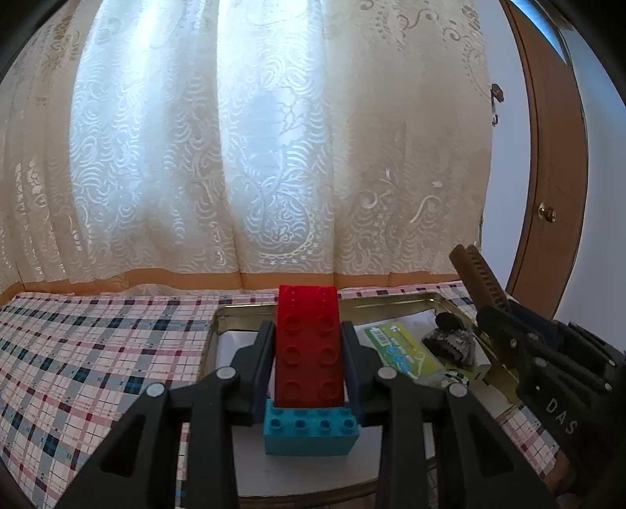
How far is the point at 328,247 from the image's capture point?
361 millimetres

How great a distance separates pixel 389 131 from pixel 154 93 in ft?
1.149

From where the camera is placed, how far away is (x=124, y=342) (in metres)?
0.233

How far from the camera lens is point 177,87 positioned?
209mm

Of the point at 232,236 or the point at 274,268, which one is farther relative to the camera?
the point at 274,268

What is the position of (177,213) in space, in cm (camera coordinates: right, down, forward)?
(-18.1, -7.6, 29.8)

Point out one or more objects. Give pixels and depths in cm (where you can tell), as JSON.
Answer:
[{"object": "red building brick", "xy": [307, 348], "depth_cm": 10.4}, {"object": "plaid cloth", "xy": [98, 352]}, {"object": "turquoise brick", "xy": [310, 433], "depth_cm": 12.7}, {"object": "green packet", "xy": [398, 354], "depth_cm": 18.1}, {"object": "lace curtain", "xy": [254, 156]}]

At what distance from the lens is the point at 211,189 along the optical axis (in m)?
0.287

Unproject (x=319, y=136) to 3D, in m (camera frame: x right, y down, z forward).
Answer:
(0.018, -0.169, 0.276)

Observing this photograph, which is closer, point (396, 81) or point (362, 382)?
point (362, 382)

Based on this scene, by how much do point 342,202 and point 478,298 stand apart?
0.248 m

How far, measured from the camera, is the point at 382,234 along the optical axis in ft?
1.197

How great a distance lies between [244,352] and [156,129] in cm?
33.5

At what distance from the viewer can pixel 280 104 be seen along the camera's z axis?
0.251 metres

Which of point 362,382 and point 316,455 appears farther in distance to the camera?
point 316,455

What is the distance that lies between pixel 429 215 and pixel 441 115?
0.171 metres

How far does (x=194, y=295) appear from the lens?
34.8 centimetres

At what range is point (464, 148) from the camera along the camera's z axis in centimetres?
30.3
